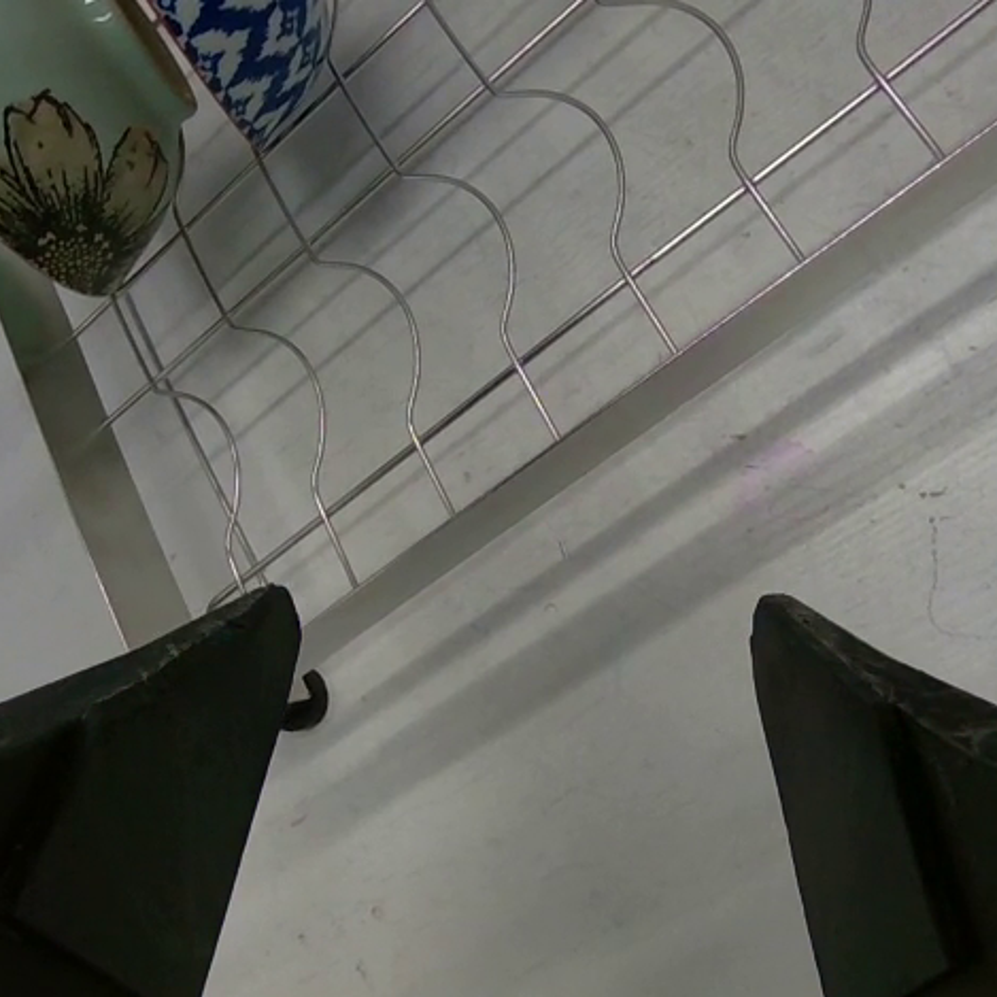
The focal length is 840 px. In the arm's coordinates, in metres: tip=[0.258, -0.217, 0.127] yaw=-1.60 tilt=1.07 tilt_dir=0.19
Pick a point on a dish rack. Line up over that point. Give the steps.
Dish rack: at (538, 213)
Where the gripper would land: (673, 623)
Offset right in the picture ≈ -0.044 m
Offset up in the picture ≈ 0.142 m
Picture right, in the arm's axes = (cos(yaw), sin(yaw)) = (cos(-1.60), sin(-1.60)) = (-0.029, -1.000)
Picture up, in the arm's axes = (-sin(yaw), cos(yaw)) = (1.000, -0.029)
Move = offset right × picture right + offset up × picture up = -0.044 × (-0.029, -1.000) + 0.142 × (1.000, -0.029) = (0.143, 0.040) m
Target = tip + move = (0.258, -0.217) + (0.143, 0.040) = (0.401, -0.177) m
Distance to move = √(0.143² + 0.040²) = 0.148 m
Lined up before moving (within 0.02 m)? 0.148 ≥ 0.02, so no
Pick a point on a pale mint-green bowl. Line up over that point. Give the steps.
Pale mint-green bowl: at (43, 111)
Where the gripper would land: (673, 623)
Offset right in the picture ≈ -0.147 m
Offset up in the picture ≈ 0.139 m
Picture right, in the arm's axes = (cos(yaw), sin(yaw)) = (cos(-1.60), sin(-1.60)) = (-0.029, -1.000)
Picture up, in the arm's axes = (-sin(yaw), cos(yaw)) = (1.000, -0.029)
Move = offset right × picture right + offset up × picture up = -0.147 × (-0.029, -1.000) + 0.139 × (1.000, -0.029) = (0.143, 0.143) m
Target = tip + move = (0.258, -0.217) + (0.143, 0.143) = (0.401, -0.074) m
Distance to move = √(0.143² + 0.143²) = 0.202 m
Lined up before moving (within 0.02 m)? 0.202 ≥ 0.02, so no
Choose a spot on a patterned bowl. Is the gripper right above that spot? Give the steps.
Patterned bowl: at (256, 52)
Where the gripper would land: (673, 623)
Offset right in the picture ≈ -0.097 m
Offset up in the picture ≈ 0.159 m
Picture right, in the arm's axes = (cos(yaw), sin(yaw)) = (cos(-1.60), sin(-1.60)) = (-0.029, -1.000)
Picture up, in the arm's axes = (-sin(yaw), cos(yaw)) = (1.000, -0.029)
Move = offset right × picture right + offset up × picture up = -0.097 × (-0.029, -1.000) + 0.159 × (1.000, -0.029) = (0.162, 0.092) m
Target = tip + move = (0.258, -0.217) + (0.162, 0.092) = (0.420, -0.125) m
Distance to move = √(0.162² + 0.092²) = 0.186 m
Lined up (within 0.02 m)? 0.186 ≥ 0.02, so no
